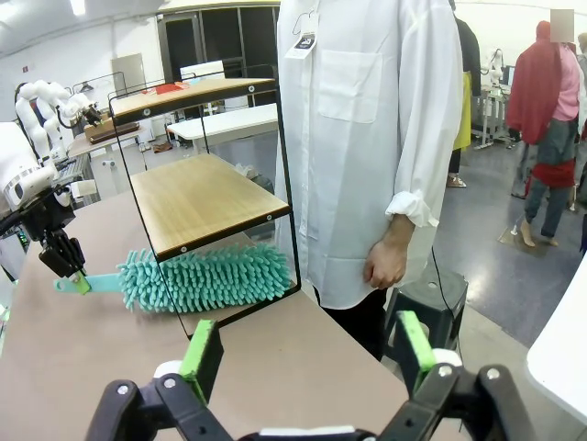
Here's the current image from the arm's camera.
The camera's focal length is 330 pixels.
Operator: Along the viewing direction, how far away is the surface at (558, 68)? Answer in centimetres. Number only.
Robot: 130.2
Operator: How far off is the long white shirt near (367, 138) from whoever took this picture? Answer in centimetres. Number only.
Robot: 57.5
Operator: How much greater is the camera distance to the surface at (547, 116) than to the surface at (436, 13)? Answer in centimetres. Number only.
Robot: 103.6
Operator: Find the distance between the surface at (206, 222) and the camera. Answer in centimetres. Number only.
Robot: 45.8
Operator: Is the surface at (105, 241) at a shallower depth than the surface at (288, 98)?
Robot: No.
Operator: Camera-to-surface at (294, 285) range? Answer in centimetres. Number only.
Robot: 57.2
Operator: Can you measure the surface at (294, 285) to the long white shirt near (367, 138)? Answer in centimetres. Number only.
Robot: 29.4
